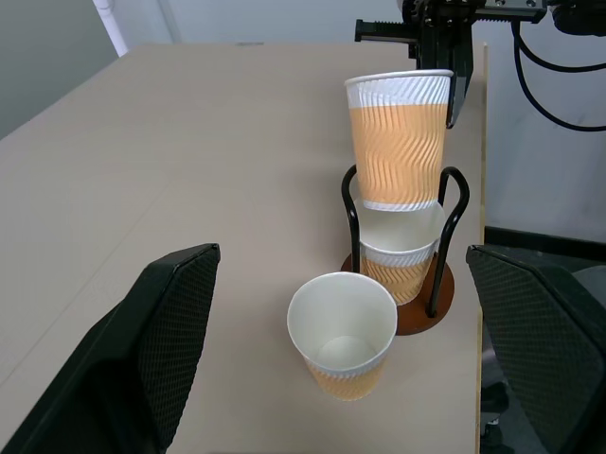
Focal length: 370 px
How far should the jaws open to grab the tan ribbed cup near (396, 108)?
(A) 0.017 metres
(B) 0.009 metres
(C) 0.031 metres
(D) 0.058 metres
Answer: D
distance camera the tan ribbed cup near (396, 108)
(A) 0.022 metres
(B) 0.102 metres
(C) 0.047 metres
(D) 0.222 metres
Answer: D
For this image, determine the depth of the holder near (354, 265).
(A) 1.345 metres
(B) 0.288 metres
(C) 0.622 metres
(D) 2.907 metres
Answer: B
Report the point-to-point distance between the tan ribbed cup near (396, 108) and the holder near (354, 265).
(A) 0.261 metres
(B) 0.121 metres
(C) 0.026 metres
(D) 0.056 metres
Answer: B
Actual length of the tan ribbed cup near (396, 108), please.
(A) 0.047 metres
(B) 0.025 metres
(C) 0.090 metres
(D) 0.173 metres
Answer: C
